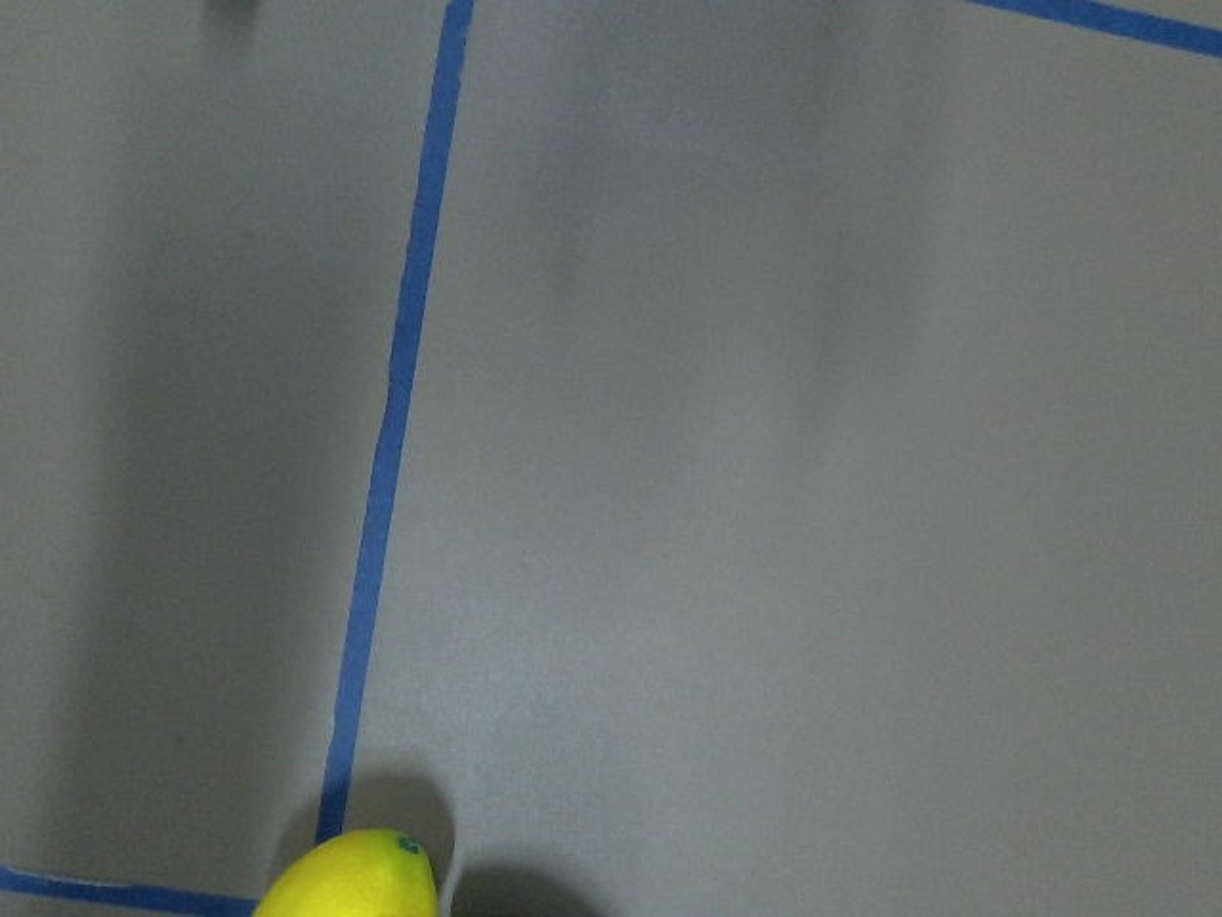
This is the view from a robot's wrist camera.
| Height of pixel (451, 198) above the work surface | 0.000 meters |
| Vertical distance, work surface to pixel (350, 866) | 0.038 meters |
